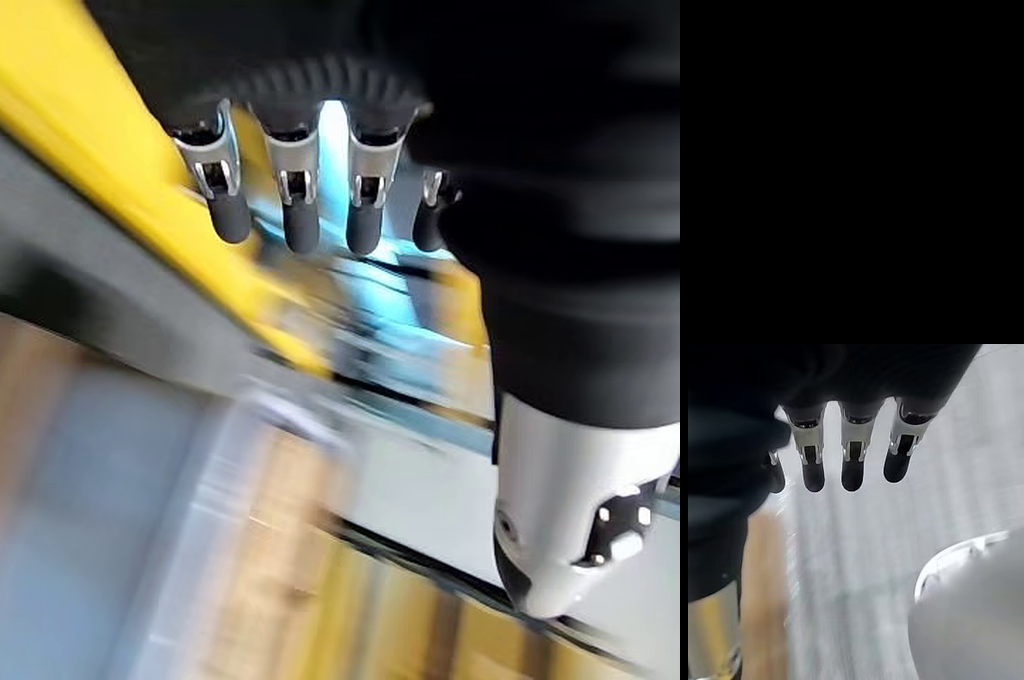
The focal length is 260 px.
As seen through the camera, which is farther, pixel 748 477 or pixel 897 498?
pixel 897 498

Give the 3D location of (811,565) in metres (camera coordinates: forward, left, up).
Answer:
(0.680, 0.119, -0.144)

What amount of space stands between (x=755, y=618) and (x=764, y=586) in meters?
0.070

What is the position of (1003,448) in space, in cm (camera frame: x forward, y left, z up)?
(54.9, -28.5, 12.3)

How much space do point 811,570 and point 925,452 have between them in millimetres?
402

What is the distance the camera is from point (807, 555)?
693 mm

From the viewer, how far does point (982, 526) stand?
53.9cm

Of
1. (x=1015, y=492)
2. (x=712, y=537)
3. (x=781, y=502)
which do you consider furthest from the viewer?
(x=781, y=502)

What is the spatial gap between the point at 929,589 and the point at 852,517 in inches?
9.60

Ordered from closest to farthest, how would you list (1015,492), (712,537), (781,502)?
1. (712,537)
2. (1015,492)
3. (781,502)

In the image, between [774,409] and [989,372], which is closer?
[774,409]

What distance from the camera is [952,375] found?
0.082m

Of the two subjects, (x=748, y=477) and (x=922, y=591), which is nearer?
(x=748, y=477)

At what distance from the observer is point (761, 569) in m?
0.563

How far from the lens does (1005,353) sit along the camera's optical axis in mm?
576

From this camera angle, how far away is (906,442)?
14.7 cm

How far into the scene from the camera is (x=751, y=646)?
495 millimetres

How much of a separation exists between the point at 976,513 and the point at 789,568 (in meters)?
0.445

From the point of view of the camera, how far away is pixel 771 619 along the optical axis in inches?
21.83

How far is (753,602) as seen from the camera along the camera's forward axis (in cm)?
52.6

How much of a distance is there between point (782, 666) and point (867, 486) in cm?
46.4

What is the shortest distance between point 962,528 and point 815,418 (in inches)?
19.94

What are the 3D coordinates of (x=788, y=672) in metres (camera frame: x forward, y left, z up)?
(0.572, 0.155, -0.374)
